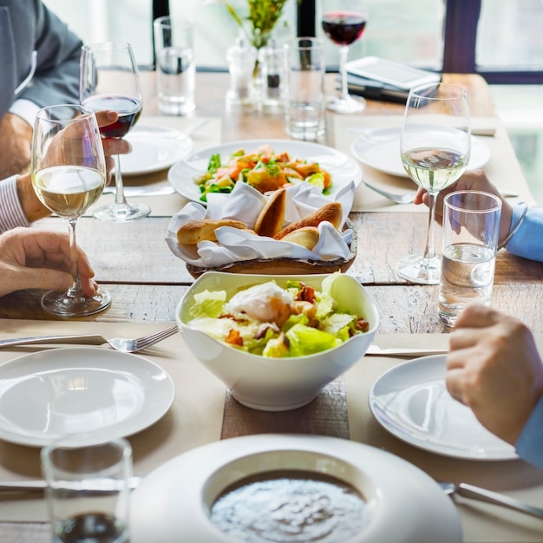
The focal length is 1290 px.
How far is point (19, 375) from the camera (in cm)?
123.6
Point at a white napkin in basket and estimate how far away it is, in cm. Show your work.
Position in the image: (249, 214)
Edge pixels: (167, 235), (346, 218)
Apparent size = √((346 - 167)² + (235 - 218)²) = 180 px
True size ≈ 19.3 cm
Depth = focal length × true size / apparent size = 1290 × 19.3 / 180 = 138.3 cm
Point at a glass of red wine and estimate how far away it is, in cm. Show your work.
Position in the image: (117, 97)
Edge pixels: (107, 42), (124, 220)
Apparent size = √((124 - 107)² + (220 - 42)²) = 179 px
True size ≈ 23.0 cm
Depth = focal length × true size / apparent size = 1290 × 23.0 / 179 = 165.8 cm
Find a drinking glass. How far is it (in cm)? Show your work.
Position in the image: (68, 188)
Edge pixels: (63, 105), (75, 315)
Apparent size = √((75 - 63)² + (315 - 105)²) = 210 px
True size ≈ 22.2 cm
Depth = focal length × true size / apparent size = 1290 × 22.2 / 210 = 136.4 cm
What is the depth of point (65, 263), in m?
1.452
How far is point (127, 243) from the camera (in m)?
1.566
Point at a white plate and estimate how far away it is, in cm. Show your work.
Position in the image: (292, 147)
Edge pixels: (171, 167), (355, 160)
Apparent size = √((355 - 171)² + (167 - 160)²) = 184 px
True size ≈ 24.9 cm
Depth = focal length × true size / apparent size = 1290 × 24.9 / 184 = 174.6 cm
